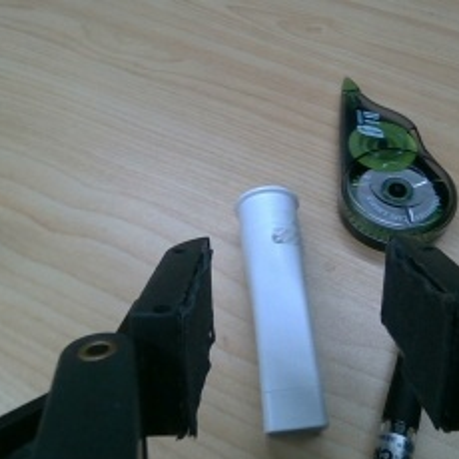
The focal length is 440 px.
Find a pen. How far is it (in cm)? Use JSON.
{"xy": [402, 410], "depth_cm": 13.9}
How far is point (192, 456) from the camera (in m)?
0.144
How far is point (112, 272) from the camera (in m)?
0.180
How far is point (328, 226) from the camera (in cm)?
19.1
